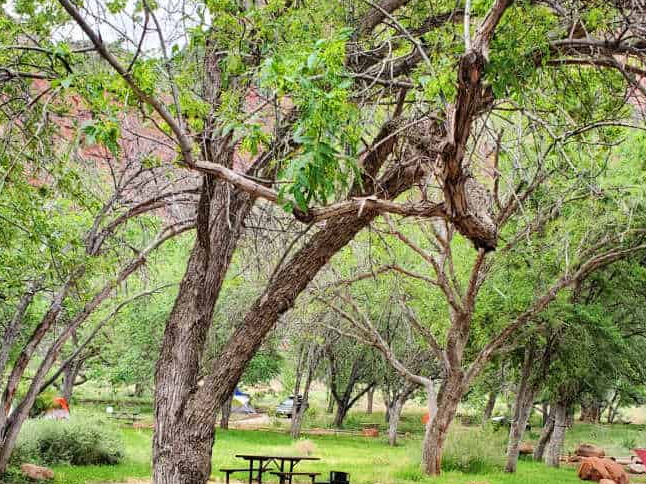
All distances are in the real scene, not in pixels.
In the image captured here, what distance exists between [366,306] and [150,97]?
24450 mm

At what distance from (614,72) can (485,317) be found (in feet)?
53.1

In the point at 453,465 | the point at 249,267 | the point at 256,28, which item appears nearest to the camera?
the point at 256,28

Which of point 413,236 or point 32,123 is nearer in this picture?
point 32,123

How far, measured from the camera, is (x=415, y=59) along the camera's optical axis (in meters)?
7.10

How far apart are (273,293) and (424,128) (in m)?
1.94

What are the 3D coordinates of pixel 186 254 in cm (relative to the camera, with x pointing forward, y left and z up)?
(2900, 477, -46)

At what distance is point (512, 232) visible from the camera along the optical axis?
20750 millimetres

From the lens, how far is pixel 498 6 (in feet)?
14.0

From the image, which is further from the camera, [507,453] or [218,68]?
[507,453]

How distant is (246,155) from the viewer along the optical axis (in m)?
12.3

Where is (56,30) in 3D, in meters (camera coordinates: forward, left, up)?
(7.40, 2.32, 1.83)

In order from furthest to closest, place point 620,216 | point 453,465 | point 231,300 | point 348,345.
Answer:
point 348,345
point 231,300
point 453,465
point 620,216

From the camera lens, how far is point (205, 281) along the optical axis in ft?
23.5

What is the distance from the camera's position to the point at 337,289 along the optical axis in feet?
68.3

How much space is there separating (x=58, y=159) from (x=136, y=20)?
352cm

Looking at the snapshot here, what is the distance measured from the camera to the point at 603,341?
23022mm

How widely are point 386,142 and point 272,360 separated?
36581 mm

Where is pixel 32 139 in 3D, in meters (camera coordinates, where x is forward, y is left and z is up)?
(6.76, 2.33, 0.82)

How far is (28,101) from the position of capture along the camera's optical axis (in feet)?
22.9

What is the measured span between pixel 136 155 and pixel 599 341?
15.3m

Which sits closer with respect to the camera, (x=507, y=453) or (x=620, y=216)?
(x=620, y=216)

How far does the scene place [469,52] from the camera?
14.3 ft
